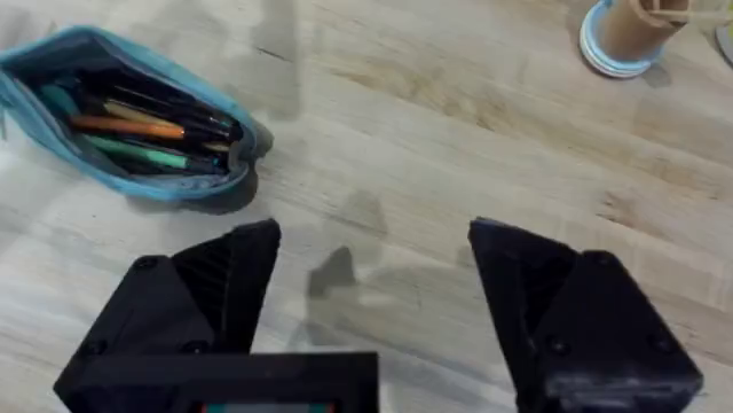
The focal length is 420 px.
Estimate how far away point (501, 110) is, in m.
0.416
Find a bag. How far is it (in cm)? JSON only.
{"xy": [69, 52], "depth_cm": 31.8}
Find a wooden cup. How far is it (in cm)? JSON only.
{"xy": [632, 32], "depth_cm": 37.0}
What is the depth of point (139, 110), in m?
0.373
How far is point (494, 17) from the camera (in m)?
0.432
